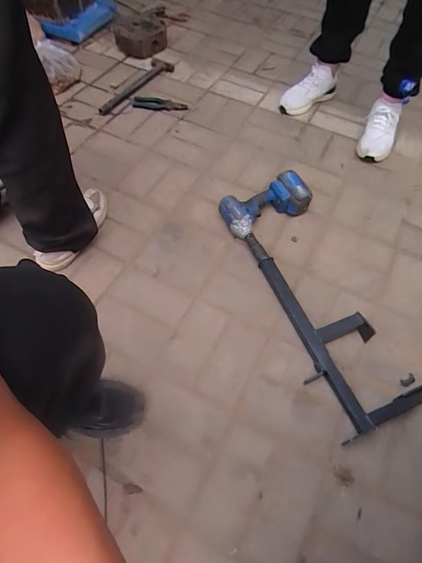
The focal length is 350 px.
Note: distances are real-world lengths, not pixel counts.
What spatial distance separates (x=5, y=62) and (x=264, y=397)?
714mm

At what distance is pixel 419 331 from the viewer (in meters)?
0.80

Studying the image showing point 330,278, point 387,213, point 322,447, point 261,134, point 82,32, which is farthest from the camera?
point 82,32

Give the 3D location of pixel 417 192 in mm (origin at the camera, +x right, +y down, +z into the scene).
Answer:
(620, -266, 1042)

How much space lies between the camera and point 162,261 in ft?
2.90

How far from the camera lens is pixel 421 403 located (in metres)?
0.69

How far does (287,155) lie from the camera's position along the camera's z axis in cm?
114.6

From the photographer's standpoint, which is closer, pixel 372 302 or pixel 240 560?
pixel 240 560

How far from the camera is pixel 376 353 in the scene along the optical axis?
0.77 metres

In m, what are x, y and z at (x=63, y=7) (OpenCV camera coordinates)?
(-0.582, -1.085, 1.373)

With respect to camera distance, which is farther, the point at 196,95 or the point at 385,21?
the point at 385,21

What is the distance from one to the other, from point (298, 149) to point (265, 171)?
0.481ft

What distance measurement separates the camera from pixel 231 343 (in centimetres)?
77.7

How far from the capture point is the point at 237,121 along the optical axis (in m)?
1.19

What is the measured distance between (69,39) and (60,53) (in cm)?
20.8

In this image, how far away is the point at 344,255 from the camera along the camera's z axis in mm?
918

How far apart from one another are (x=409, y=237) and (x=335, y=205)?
21.8 cm

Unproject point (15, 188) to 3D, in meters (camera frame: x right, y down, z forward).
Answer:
(-0.384, -0.182, 0.680)

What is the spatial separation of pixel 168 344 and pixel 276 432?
11.33 inches

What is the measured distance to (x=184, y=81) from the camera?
1.32 meters

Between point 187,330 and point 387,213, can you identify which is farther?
point 387,213

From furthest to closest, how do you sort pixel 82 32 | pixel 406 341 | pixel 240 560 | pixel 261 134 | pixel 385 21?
pixel 385 21, pixel 82 32, pixel 261 134, pixel 406 341, pixel 240 560

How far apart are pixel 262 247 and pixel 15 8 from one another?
0.64 metres
